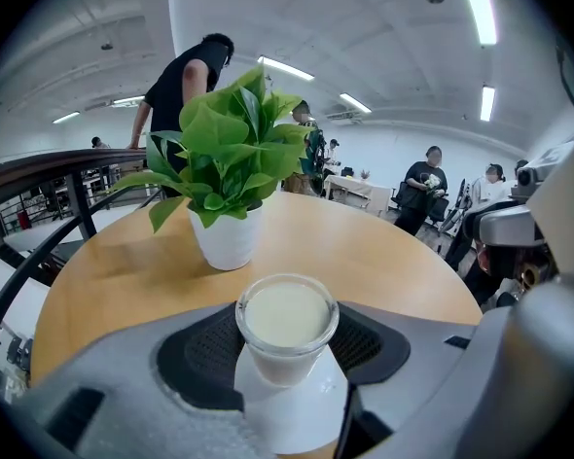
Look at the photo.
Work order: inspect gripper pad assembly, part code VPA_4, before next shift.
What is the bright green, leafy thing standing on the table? It's a plant in a pot.
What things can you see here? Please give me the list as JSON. ["gripper", "small glass container", "green leafy plant", "white pot", "round wooden table", "dark railing", "people", "ceiling lights"]
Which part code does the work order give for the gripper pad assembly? VPA_4
Out of the cup near (287, 325) and the spot at pixel (348, 133), which one is the farther away? Answer in a sentence. The more distant is the spot at pixel (348, 133).
Which one's nearer, the spot at pixel (323, 205) or the spot at pixel (237, 254)? Answer in a sentence. The spot at pixel (237, 254) sits closer.
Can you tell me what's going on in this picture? A robot gripper holds a small glass container with pale contents over a round wooden table with a potted plant, while several people stand around a bright white room.
